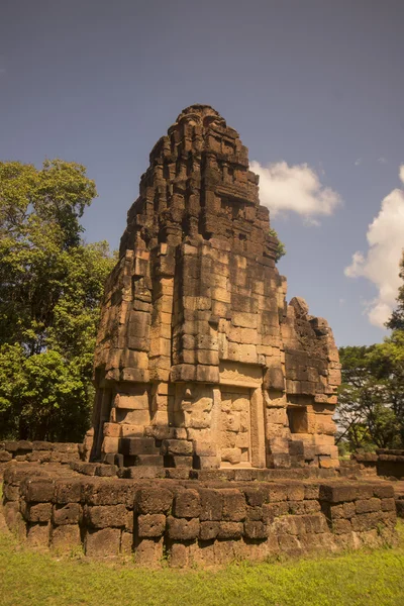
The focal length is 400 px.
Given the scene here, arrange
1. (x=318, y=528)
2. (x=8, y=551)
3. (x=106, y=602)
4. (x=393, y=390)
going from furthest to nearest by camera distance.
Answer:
(x=393, y=390) → (x=318, y=528) → (x=8, y=551) → (x=106, y=602)

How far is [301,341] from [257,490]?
6867 millimetres

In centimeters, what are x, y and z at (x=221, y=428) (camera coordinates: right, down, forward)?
(48, 307, 984)

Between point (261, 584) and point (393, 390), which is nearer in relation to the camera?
point (261, 584)

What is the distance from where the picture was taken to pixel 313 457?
11484mm

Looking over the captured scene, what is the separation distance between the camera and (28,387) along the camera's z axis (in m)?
16.5

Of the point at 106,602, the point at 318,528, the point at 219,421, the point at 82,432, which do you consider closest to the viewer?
the point at 106,602

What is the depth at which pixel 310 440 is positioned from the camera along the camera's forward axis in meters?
12.2

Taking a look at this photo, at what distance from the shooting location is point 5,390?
52.5ft

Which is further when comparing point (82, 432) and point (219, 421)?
point (82, 432)

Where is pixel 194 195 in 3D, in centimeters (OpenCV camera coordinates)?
(-23, -324, 1216)

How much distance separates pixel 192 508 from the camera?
5797 millimetres

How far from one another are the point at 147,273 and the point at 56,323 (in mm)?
9449

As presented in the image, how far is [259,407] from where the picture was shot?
410 inches

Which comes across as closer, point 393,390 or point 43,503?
point 43,503

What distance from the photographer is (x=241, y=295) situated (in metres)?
10.9

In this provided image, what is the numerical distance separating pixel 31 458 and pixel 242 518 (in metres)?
9.99

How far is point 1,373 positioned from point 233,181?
11.8 metres

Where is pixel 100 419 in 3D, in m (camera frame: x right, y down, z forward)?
(-2.82, 3.25, 11.22)

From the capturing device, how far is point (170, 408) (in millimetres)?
9828

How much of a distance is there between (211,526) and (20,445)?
10136mm

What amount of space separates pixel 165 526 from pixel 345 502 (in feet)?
11.4

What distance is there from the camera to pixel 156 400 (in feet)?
32.1
